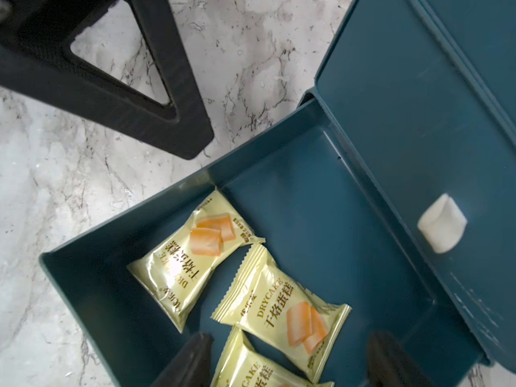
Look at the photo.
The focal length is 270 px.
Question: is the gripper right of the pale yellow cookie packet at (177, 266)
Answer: yes

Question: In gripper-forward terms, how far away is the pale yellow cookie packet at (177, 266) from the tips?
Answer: 0.079 metres ahead.

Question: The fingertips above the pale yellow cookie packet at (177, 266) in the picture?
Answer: No.

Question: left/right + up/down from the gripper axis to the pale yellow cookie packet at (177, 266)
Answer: Move the gripper 0.071 metres to the left and 0.031 metres down.

